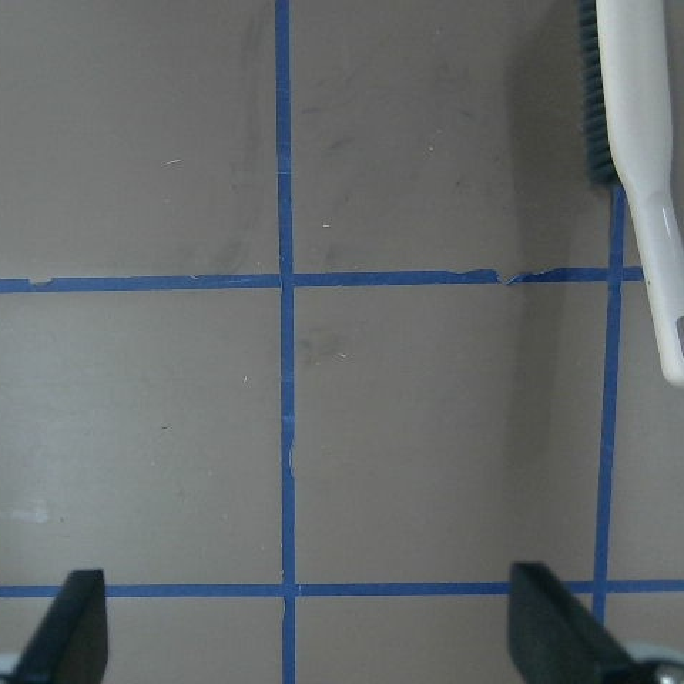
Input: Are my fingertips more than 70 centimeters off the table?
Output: No
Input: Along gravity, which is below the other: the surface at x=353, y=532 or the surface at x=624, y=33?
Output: The surface at x=353, y=532
